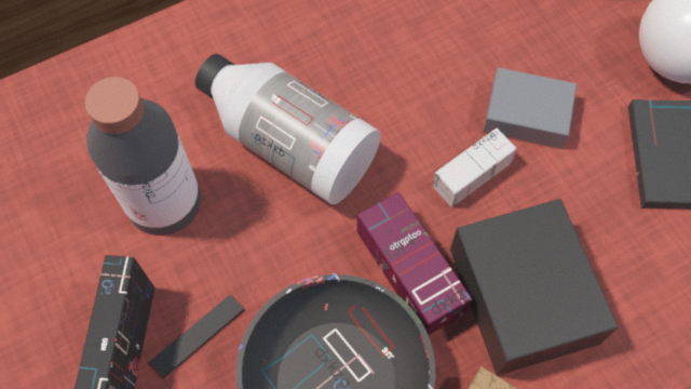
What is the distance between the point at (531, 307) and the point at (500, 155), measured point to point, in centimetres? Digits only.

11.7

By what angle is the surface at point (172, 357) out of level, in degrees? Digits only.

0

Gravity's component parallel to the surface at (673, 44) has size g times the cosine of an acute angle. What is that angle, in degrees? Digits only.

26

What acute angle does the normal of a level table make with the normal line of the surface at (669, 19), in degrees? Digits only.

49

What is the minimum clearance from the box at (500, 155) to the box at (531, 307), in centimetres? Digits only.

3.0

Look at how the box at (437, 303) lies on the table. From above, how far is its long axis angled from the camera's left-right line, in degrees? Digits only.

59

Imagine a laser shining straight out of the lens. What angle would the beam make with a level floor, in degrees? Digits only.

65

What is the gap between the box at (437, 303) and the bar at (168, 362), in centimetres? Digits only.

9.4

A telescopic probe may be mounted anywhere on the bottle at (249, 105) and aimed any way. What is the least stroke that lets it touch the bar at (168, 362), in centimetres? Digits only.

8.9

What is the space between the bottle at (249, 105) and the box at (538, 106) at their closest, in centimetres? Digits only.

7.9

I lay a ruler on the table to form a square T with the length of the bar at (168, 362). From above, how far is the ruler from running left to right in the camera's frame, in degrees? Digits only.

49

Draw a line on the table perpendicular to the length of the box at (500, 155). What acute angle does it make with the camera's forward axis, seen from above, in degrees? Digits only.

38

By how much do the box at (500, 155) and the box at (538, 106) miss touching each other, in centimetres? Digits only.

0.7

